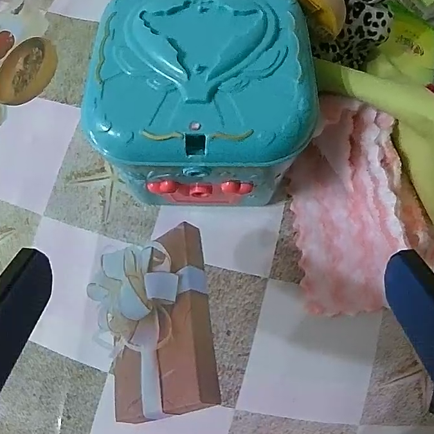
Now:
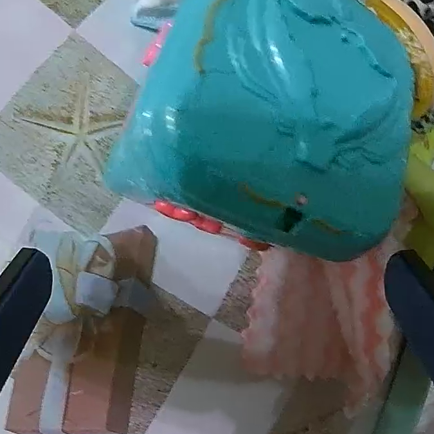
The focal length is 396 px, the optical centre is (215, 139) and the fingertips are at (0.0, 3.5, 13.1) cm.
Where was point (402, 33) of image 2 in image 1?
out of view
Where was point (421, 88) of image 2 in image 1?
[313, 3]
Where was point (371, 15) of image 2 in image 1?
out of view
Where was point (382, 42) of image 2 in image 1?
out of view
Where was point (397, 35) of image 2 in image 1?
out of view
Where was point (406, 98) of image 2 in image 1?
[286, 18]
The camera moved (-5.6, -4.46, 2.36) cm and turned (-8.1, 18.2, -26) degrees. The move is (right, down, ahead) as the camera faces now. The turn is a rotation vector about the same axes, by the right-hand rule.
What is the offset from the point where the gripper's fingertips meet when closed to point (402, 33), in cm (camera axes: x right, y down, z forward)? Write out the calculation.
In image 1: out of view, so can't triangulate
Depth by eye ~ 12.5 cm
Right of the camera ~ 6.6 cm
Down from the camera ~ -3.7 cm
Offset = (right, down, depth) - fingertips = (6.6, -3.7, 12.5) - (0.0, 3.5, 13.1) = (6.6, -7.2, -0.6) cm
Between the fingers? no
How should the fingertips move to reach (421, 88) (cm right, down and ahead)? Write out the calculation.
In image 1: (313, 3)
Lens distortion: too large to triangulate
Depth by eye ~ 12.7 cm
Right of the camera ~ 7.4 cm
Down from the camera ~ -1.8 cm
Offset = (right, down, depth) - fingertips = (7.4, -1.8, 12.7) - (0.0, 3.5, 13.1) = (7.4, -5.3, -0.4) cm
Between the fingers? no
